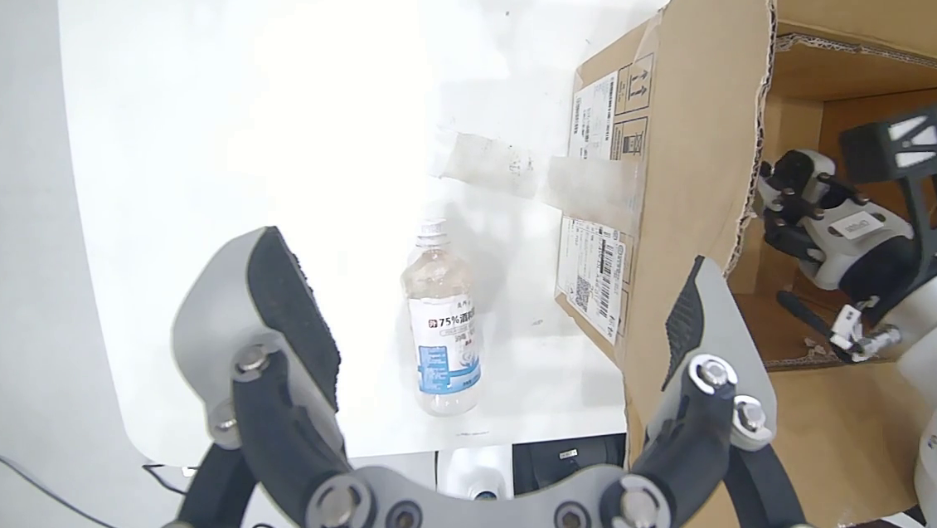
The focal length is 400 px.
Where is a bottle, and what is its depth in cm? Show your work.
Location: (438, 278)
Edges: (428, 220), (456, 414)
Apparent size = √((456 - 428)² + (414 - 220)²) = 196 px
True size ≈ 18.2 cm
Distance = focal length · true size / apparent size = 400 · 18.2 / 196 = 37.1 cm
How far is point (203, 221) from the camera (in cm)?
35.9
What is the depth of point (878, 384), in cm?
31.6
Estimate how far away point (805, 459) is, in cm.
28.0
